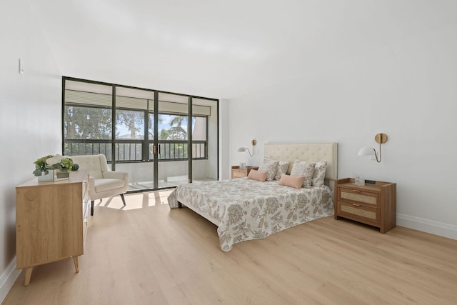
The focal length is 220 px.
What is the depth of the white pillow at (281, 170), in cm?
434.4
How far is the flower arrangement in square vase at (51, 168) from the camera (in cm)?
201.6
